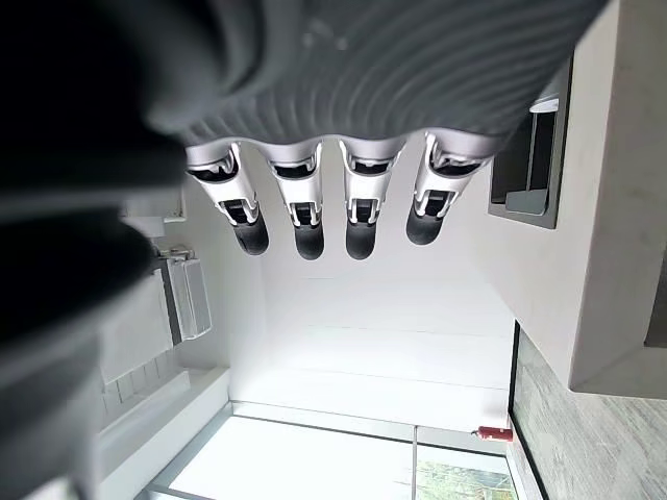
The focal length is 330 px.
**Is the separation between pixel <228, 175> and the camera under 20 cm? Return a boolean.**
True

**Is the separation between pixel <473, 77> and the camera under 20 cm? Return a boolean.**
True

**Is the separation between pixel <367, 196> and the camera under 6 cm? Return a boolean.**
False

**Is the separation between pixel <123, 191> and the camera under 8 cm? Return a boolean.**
True

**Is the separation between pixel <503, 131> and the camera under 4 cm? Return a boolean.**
False

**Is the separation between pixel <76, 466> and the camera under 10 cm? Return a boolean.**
True

